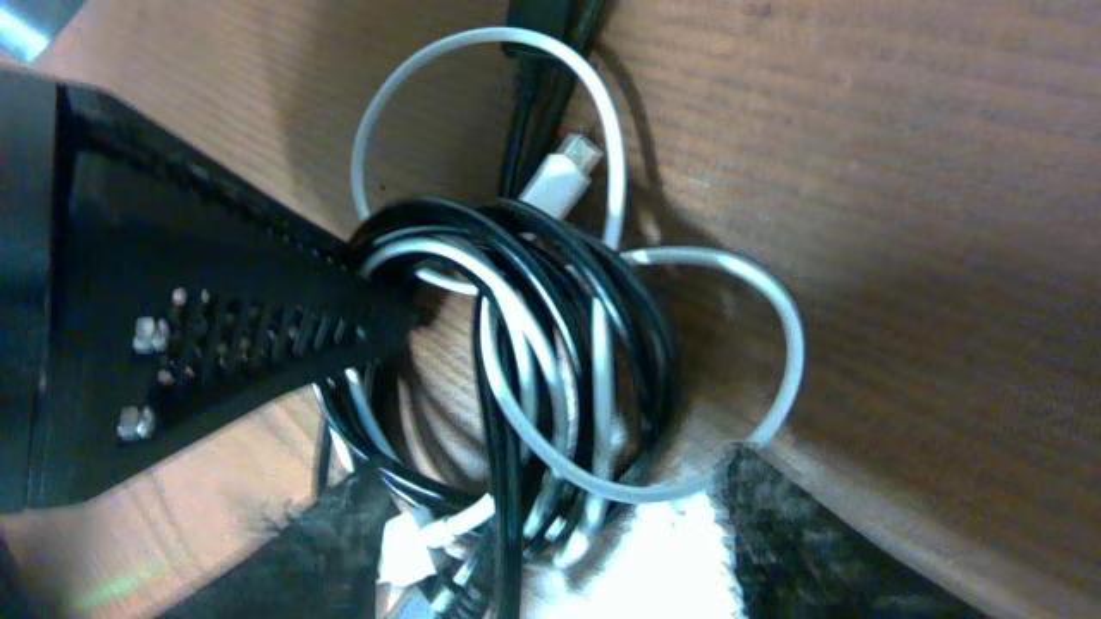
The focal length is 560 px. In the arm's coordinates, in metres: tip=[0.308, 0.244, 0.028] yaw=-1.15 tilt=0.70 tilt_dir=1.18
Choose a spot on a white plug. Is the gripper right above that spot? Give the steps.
White plug: at (556, 188)
Where the gripper would land: (593, 487)
Gap right in the picture ≈ -0.013 m
Gap up in the picture ≈ 0.064 m
Picture right, in the arm's axes = (cos(yaw), sin(yaw)) = (cos(-1.15), sin(-1.15)) = (0.408, -0.913)
Picture up, in the arm's axes = (-sin(yaw), cos(yaw)) = (0.913, 0.408)
Move = gap right × picture right + gap up × picture up = -0.013 × (0.408, -0.913) + 0.064 × (0.913, 0.408) = (0.053, 0.038) m
New position = tip + move = (0.308, 0.244) + (0.053, 0.038) = (0.361, 0.282) m
Distance to move = √(0.053² + 0.038²) = 0.065 m
Lined up (within 0.02 m)? 0.065 ≥ 0.02, so no
